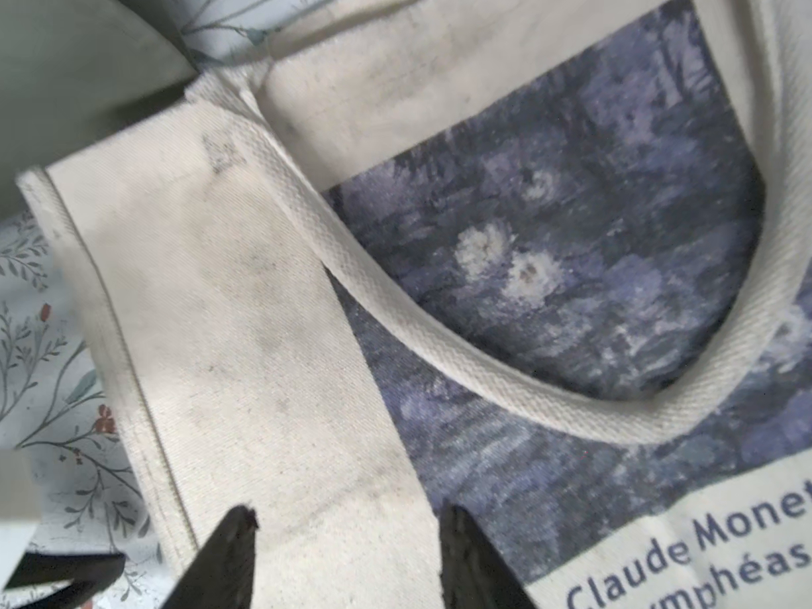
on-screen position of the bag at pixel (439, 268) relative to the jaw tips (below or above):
above
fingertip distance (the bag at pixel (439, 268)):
108mm
